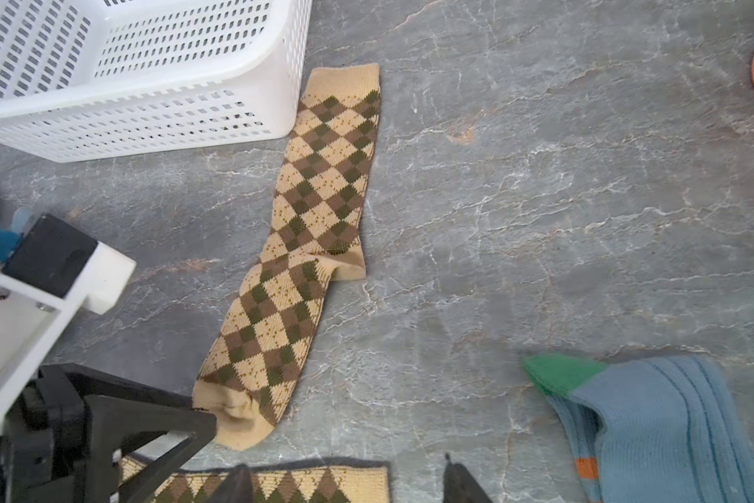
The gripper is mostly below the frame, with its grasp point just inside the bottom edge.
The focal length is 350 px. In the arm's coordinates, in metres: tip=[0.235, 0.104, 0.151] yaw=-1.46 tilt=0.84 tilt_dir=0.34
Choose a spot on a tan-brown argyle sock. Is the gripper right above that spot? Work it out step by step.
Tan-brown argyle sock: pixel (253, 366)
Going straight down, the gripper lands at: (400, 453)
Error right in the picture: about -0.103 m
Error up in the picture: about 0.052 m
Picture right, in the arm's axes = (cos(yaw), sin(yaw)) = (cos(-1.46), sin(-1.46)) = (0.111, -0.994)
Picture up, in the arm's axes = (-sin(yaw), cos(yaw)) = (0.994, 0.111)
Move = error right * picture right + error up * picture up = -0.103 * (0.111, -0.994) + 0.052 * (0.994, 0.111) = (0.040, 0.108) m
New position = tip + move = (0.235, 0.104) + (0.040, 0.108) = (0.275, 0.212) m
Length of the move = sqrt(0.040^2 + 0.108^2) = 0.115 m
Lined up (within 0.02 m)? 0.115 >= 0.02, so no
